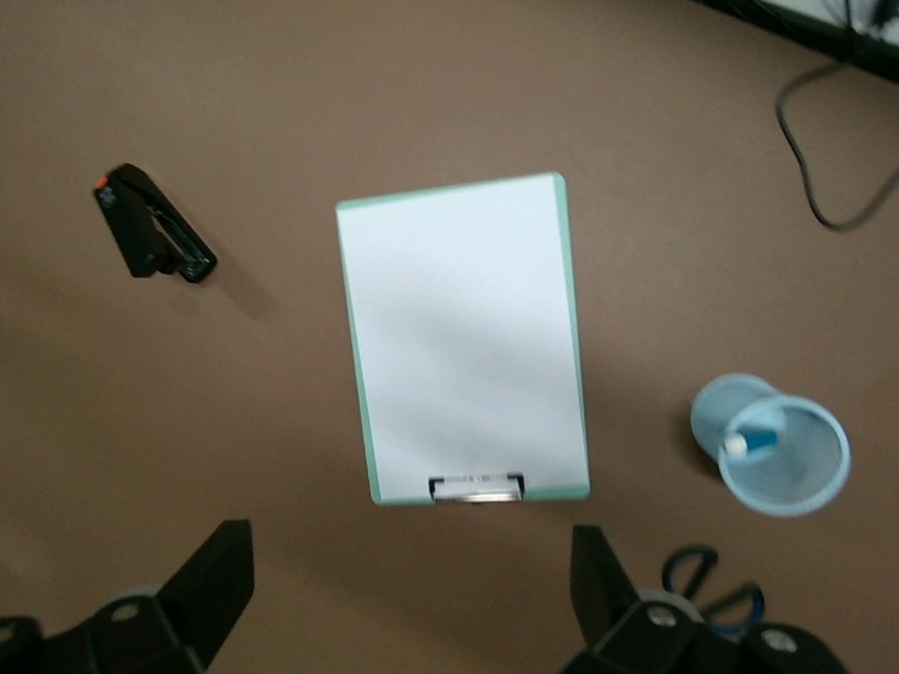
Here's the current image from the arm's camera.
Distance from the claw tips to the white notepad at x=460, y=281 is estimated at 14.9 inches.
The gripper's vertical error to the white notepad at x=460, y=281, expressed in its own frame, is 2.9 inches up.
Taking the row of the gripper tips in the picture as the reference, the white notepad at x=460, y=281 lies above it.
